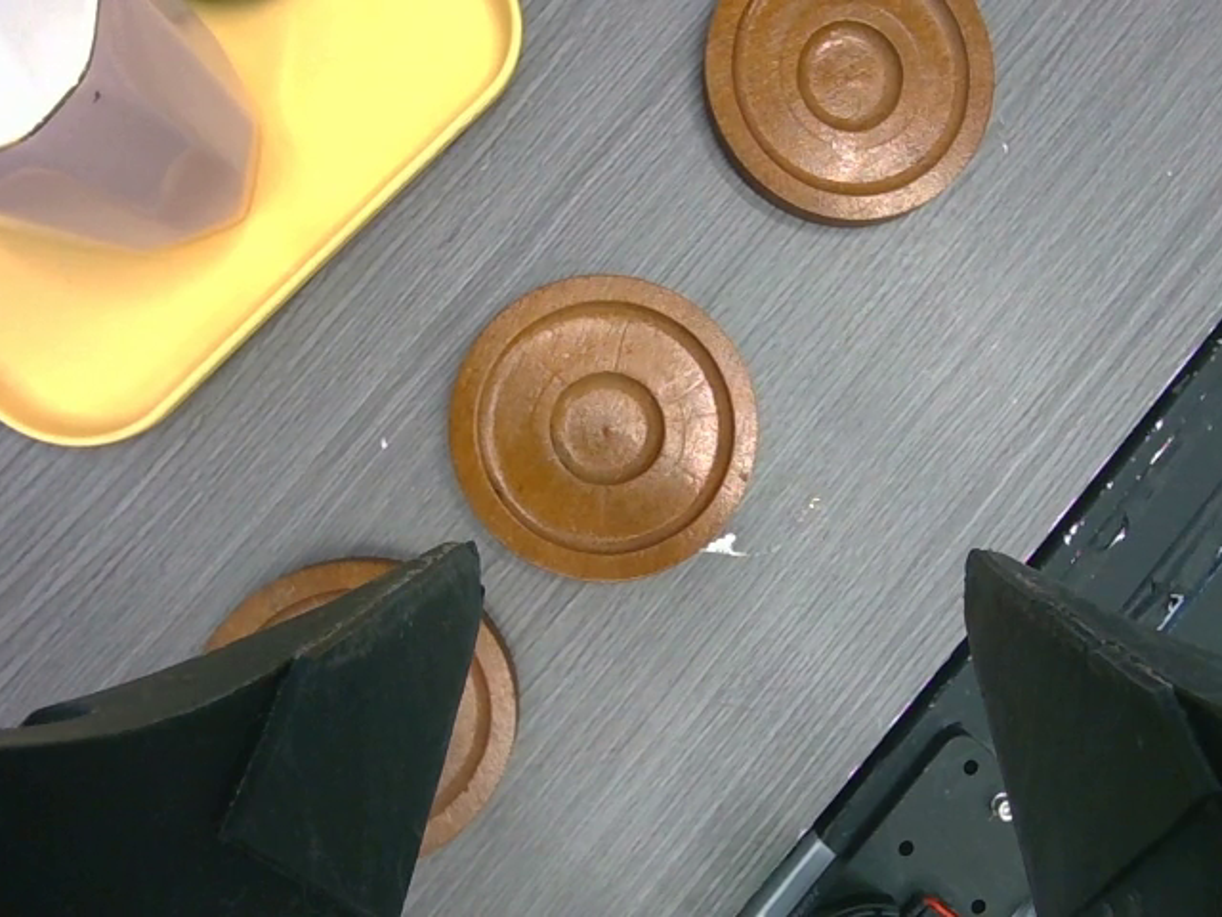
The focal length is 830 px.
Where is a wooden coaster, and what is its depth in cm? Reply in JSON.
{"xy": [848, 81], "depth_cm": 30.7}
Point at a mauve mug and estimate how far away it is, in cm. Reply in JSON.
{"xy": [88, 125], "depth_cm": 18.3}
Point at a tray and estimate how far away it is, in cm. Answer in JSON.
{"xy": [77, 333], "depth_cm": 27.3}
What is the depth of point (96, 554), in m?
0.280
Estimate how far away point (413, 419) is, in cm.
29.4
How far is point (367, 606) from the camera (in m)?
0.110
